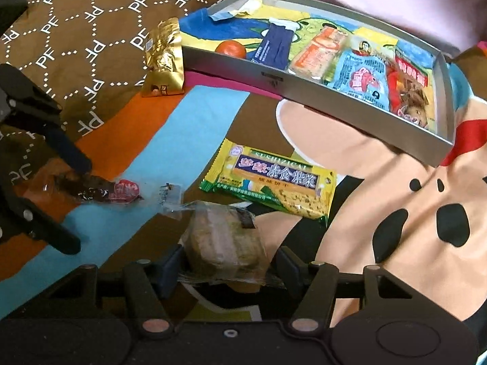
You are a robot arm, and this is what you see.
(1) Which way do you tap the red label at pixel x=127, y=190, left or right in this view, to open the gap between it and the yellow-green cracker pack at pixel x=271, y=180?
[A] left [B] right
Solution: [A]
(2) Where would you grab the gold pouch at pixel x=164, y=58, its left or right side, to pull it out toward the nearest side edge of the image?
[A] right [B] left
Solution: [B]
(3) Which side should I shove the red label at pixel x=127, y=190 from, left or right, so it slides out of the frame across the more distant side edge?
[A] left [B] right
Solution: [A]
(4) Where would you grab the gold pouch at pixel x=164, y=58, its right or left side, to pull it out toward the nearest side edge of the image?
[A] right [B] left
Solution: [B]
